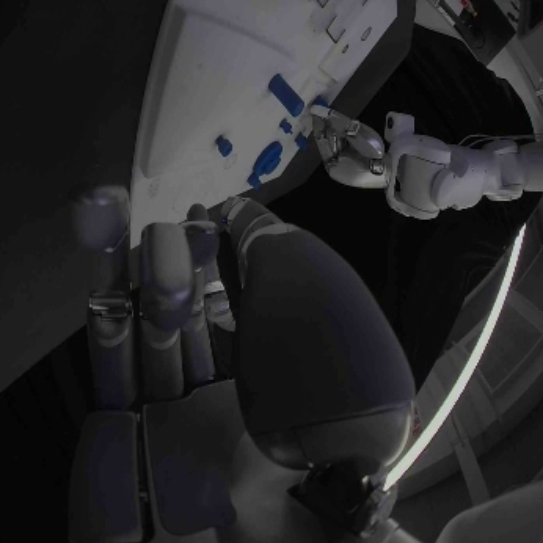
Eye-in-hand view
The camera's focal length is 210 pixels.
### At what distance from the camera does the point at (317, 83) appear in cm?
The camera is separated from the point at (317, 83) by 25.1 centimetres.

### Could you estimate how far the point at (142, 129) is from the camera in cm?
From the viewpoint of this photo, the point at (142, 129) is 12.0 centimetres away.

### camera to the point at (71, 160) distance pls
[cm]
Looking through the camera, the point at (71, 160) is about 9.2 centimetres away.

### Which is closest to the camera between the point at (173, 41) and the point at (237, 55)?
Of the point at (237, 55) and the point at (173, 41), the one nearer the lens is the point at (173, 41).

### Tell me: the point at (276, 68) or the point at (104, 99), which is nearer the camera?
Looking at the point at (276, 68) and the point at (104, 99), the camera sits closer to the point at (104, 99).

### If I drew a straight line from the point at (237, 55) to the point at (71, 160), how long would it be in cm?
Measured in 3D, the distance from the point at (237, 55) to the point at (71, 160) is 13.2 centimetres.

